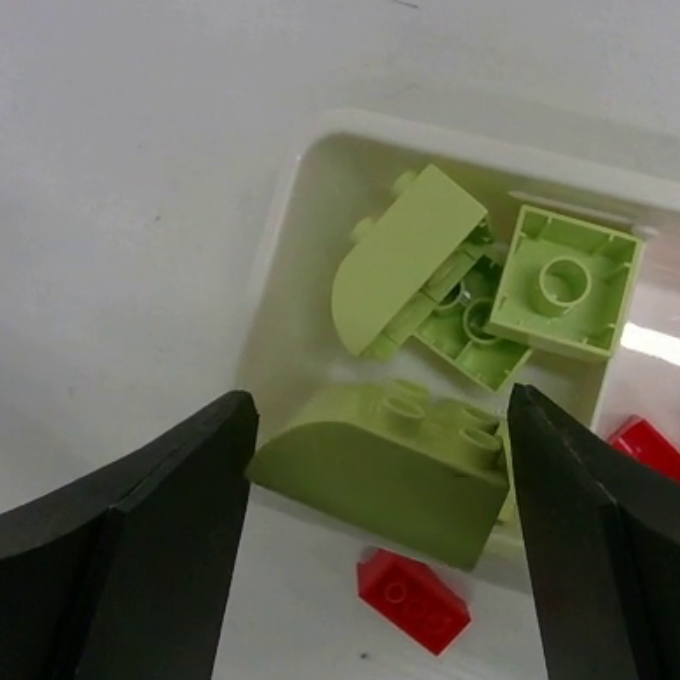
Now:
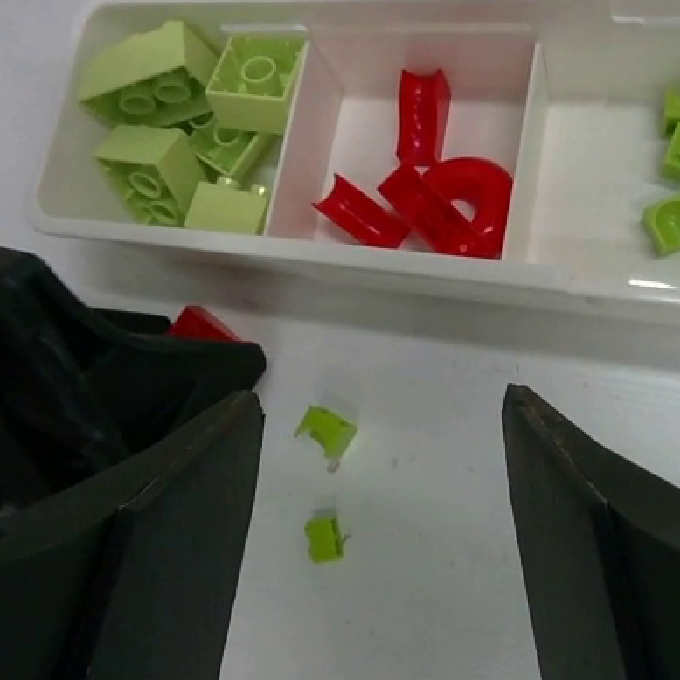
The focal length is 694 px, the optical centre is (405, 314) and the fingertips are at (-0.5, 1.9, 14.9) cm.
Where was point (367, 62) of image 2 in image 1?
out of view
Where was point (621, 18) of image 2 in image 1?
out of view
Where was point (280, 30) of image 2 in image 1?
[597, 217]
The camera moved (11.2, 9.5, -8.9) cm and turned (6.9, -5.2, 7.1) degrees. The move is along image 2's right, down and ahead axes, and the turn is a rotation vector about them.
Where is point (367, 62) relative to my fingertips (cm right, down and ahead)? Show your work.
Same point in image 1: out of view, so can't triangulate
Depth by eye ≈ 26.6 cm
Right of the camera = (x - centre x) · depth / focal length = (367 - 405) · 26.6 / 694 = -1.5 cm
Down from the camera = (y - centre y) · depth / focal length = (62 - 314) · 26.6 / 694 = -9.7 cm
From the fingertips = (right, down, depth) - fingertips = (-1.5, -9.7, 26.6) - (-0.5, 1.9, 14.9) = (-1.0, -11.6, 11.7) cm
Between the fingers? no
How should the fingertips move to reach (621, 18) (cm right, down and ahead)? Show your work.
Same point in image 1: out of view, so can't triangulate
Depth by eye ≈ 21.6 cm
Right of the camera = (x - centre x) · depth / focal length = (621 - 405) · 21.6 / 694 = 6.7 cm
Down from the camera = (y - centre y) · depth / focal length = (18 - 314) · 21.6 / 694 = -9.2 cm
From the fingertips = (right, down, depth) - fingertips = (6.7, -9.2, 21.6) - (-0.5, 1.9, 14.9) = (7.2, -11.1, 6.7) cm
Between the fingers? no
